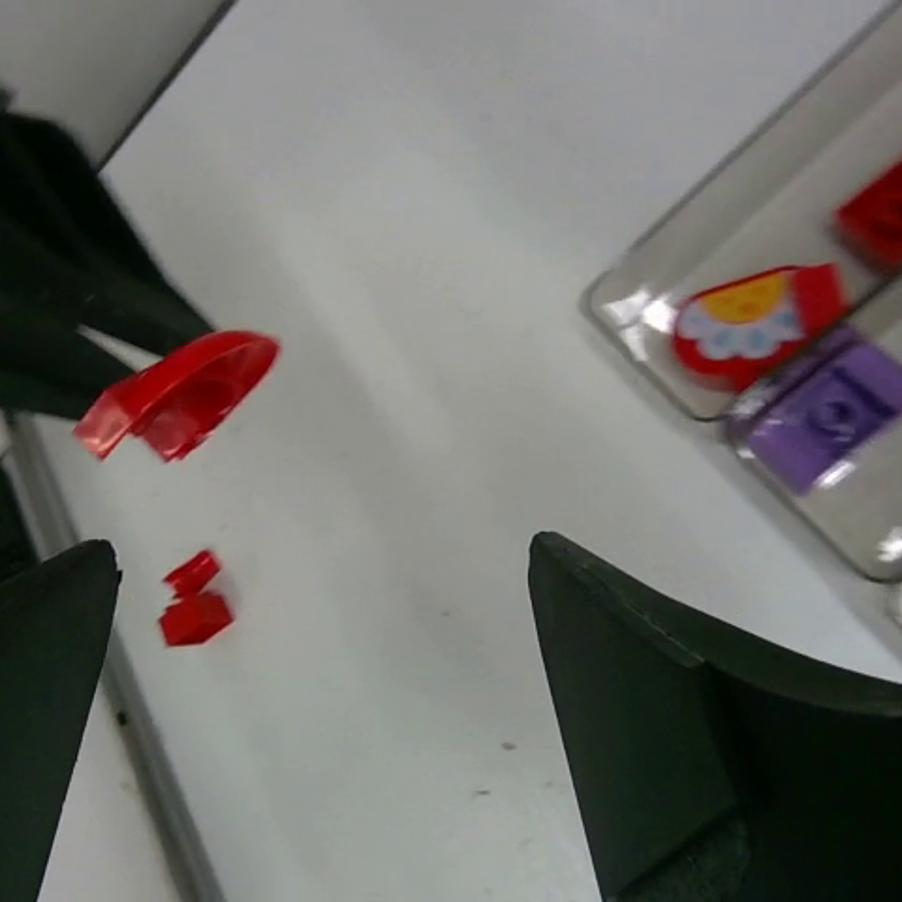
From the fingertips, the distance to the small red lego at <893, 220> comes to 0.286 m.
